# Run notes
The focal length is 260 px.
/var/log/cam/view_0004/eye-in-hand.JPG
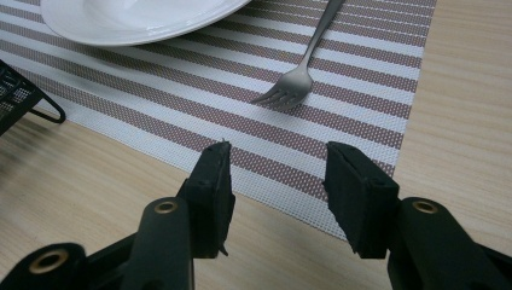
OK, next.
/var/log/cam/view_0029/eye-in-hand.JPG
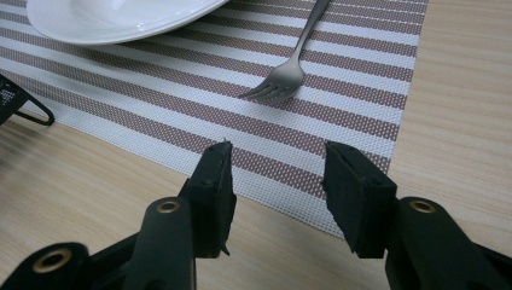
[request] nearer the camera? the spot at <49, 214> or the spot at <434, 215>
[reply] The spot at <434, 215>
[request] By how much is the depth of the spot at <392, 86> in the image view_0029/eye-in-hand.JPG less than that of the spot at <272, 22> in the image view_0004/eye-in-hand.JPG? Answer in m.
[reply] 0.061 m
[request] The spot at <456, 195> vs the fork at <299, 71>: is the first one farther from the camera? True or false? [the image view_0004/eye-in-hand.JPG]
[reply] False
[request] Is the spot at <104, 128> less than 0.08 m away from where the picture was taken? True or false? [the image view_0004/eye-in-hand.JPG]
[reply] False
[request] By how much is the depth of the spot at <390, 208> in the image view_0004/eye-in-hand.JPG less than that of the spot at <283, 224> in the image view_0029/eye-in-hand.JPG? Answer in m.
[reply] 0.062 m
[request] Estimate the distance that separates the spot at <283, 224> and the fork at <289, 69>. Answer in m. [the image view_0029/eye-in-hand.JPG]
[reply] Approximately 0.103 m
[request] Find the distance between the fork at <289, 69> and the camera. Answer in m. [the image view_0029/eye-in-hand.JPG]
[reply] Approximately 0.178 m
